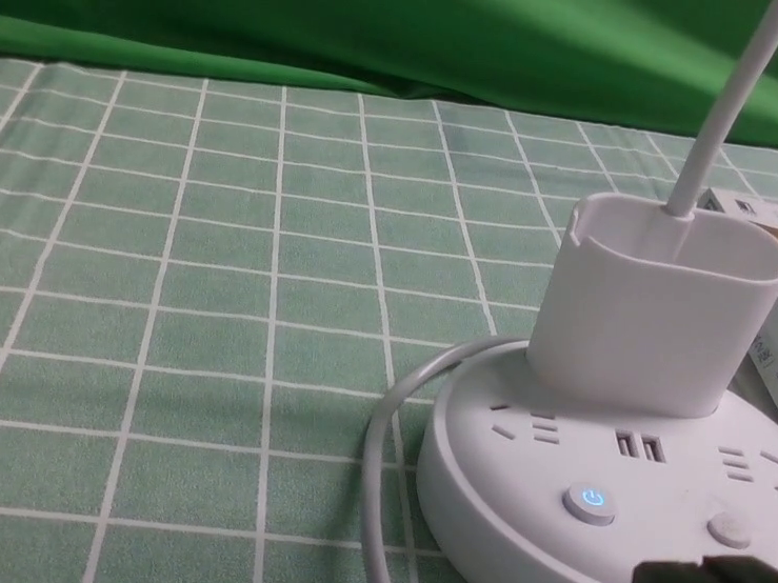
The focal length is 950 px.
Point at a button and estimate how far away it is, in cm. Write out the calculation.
Position in the image: (584, 498)
Opposite edges: (564, 491), (614, 516)
Size in pixels = sqrt((614 - 564)**2 + (516 - 491)**2) = 56 px
True size ~ 1.6 cm
Depth = focal length * true size / size in pixels = 950 * 1.6 / 56 = 27.1 cm
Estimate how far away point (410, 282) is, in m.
0.437
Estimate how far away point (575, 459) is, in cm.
30.0
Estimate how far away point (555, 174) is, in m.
0.565
